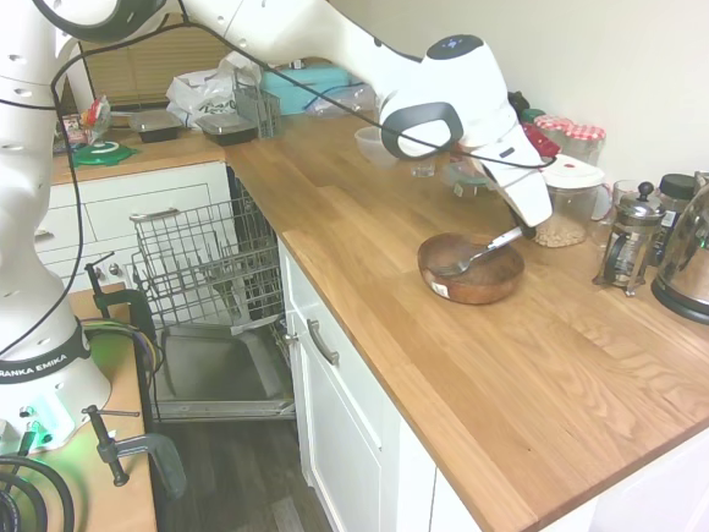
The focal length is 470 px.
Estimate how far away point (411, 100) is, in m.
0.608
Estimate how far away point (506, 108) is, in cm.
62.2
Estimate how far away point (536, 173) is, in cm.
62.5
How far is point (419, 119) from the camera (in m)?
0.601
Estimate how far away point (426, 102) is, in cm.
60.2
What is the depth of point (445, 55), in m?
0.574
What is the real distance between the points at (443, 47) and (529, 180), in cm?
20.3
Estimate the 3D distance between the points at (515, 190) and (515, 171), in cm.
2.6
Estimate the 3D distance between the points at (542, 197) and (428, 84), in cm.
21.1
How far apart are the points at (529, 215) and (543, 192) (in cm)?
3.6
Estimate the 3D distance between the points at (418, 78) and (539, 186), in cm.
21.1
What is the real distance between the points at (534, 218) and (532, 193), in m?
0.038
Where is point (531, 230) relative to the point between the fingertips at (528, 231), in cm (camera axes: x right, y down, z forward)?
-0.1, -0.2, -1.4
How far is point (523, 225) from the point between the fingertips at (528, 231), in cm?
3.4
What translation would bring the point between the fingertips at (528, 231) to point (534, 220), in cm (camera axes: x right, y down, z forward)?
-3.9, -1.1, -14.2
